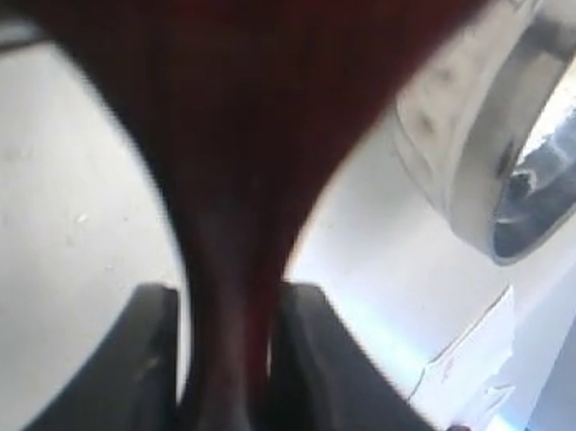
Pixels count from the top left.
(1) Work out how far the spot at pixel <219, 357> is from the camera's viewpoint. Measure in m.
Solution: 0.110m.
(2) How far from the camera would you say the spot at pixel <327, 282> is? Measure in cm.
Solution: 36.2cm.
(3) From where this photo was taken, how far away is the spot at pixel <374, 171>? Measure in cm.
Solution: 33.0cm.
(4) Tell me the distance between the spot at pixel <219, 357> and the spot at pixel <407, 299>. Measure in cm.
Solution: 36.7cm.
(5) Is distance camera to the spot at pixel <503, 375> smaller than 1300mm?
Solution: Yes.
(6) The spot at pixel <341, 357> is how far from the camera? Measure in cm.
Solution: 9.7cm.
